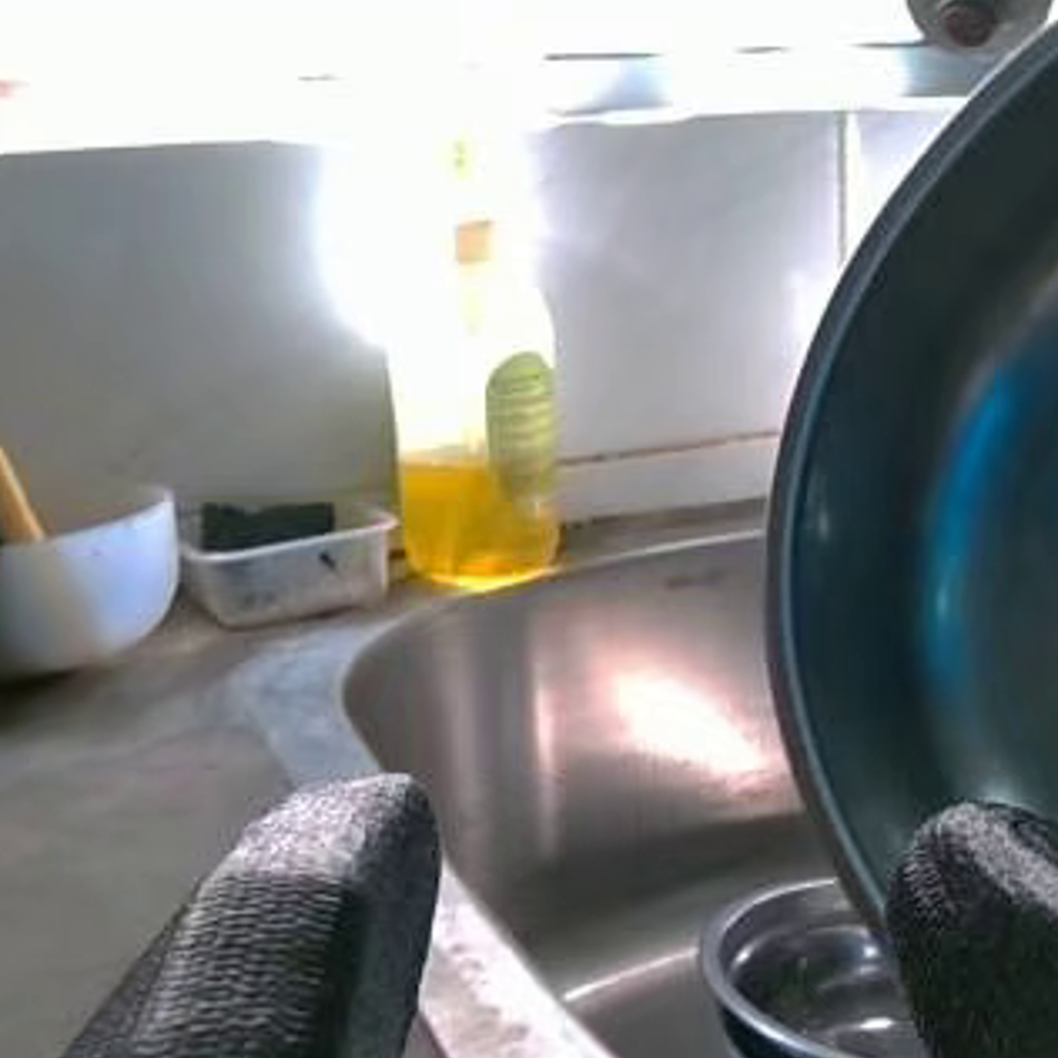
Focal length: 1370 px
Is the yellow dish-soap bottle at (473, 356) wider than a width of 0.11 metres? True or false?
false

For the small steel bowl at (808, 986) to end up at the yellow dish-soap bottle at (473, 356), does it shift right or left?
left

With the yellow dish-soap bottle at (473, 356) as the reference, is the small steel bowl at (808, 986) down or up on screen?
down

